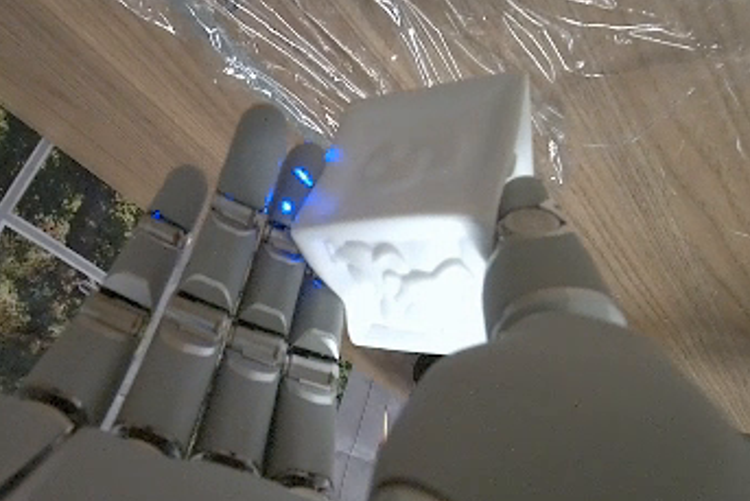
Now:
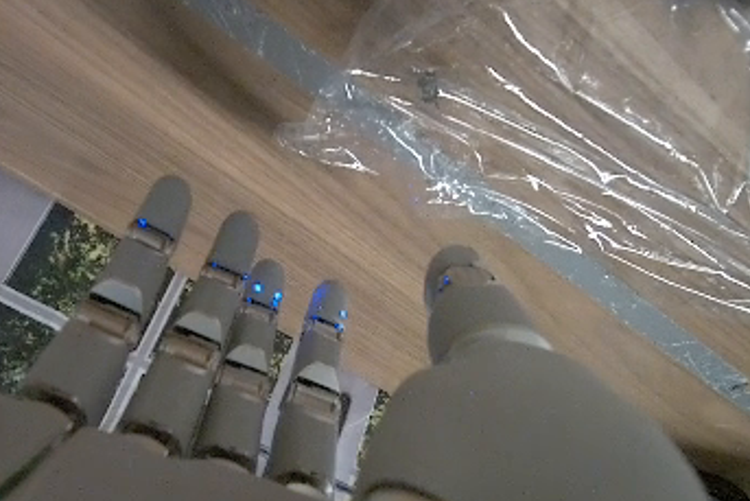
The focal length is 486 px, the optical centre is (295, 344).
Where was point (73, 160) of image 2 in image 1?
out of view
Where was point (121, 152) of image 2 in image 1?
out of view
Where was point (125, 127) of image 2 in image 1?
out of view
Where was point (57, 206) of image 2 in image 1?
out of view
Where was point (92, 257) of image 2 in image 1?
out of view
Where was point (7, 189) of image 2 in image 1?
out of view
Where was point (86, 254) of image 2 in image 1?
out of view
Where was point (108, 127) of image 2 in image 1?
out of view
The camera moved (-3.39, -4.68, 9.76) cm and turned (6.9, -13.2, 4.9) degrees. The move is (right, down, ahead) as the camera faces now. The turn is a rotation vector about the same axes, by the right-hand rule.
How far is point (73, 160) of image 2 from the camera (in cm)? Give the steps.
Same point in image 1: out of view, so can't triangulate
Depth by eye: about 32.7 cm
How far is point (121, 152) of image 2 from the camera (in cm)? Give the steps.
Same point in image 1: out of view, so can't triangulate
Depth by eye: about 29.5 cm
